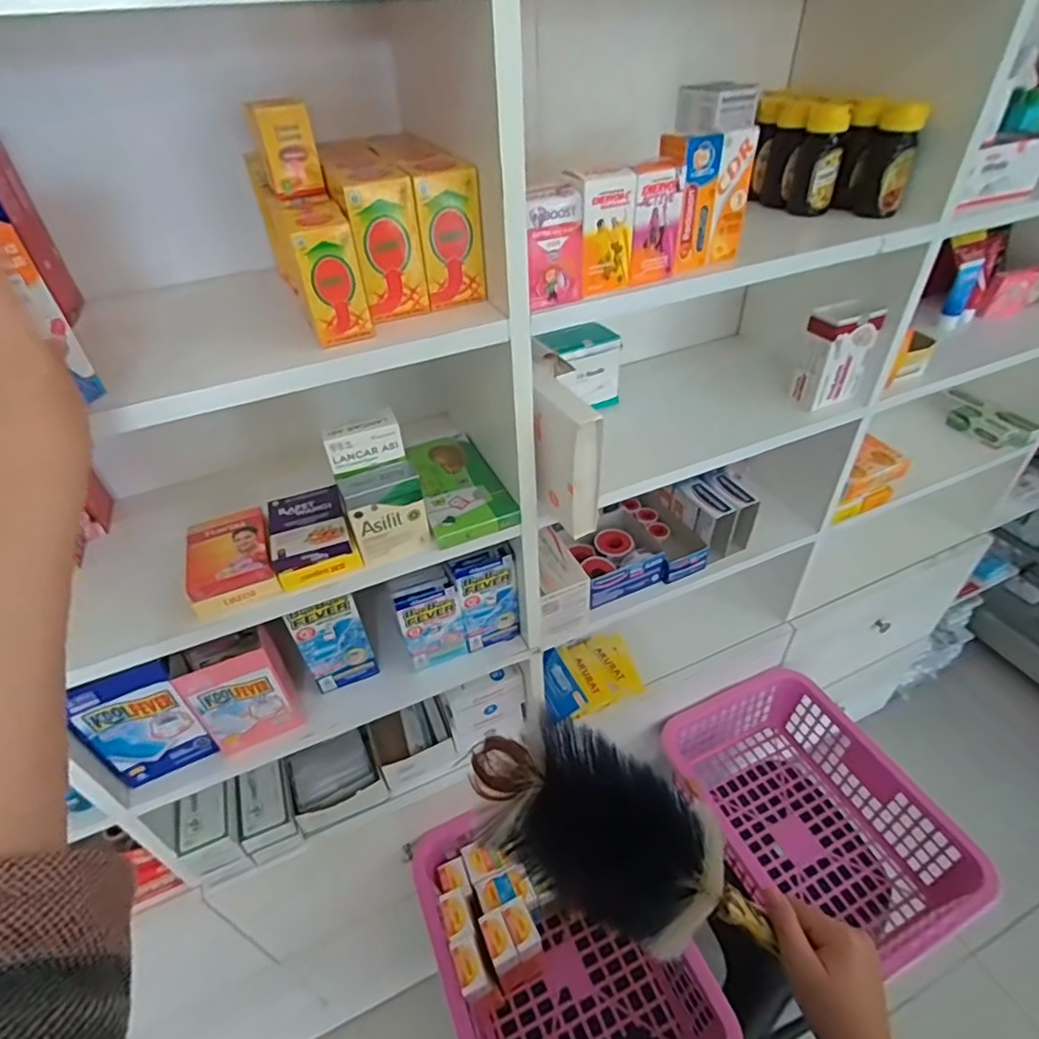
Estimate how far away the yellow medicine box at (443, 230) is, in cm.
48.0
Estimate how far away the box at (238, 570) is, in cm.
56.5
